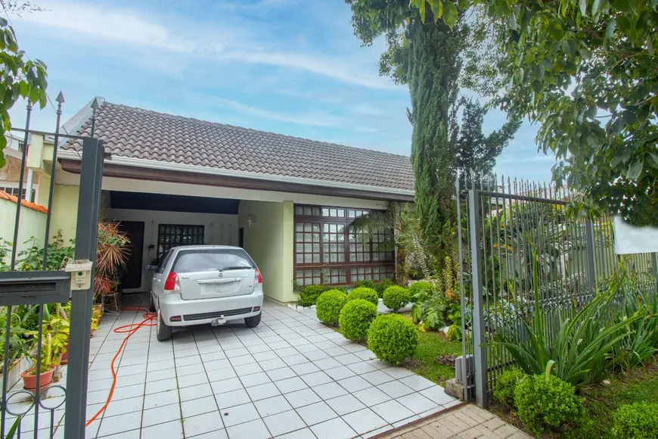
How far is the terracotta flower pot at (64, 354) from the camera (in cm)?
428.1
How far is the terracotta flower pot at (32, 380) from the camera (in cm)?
342.5
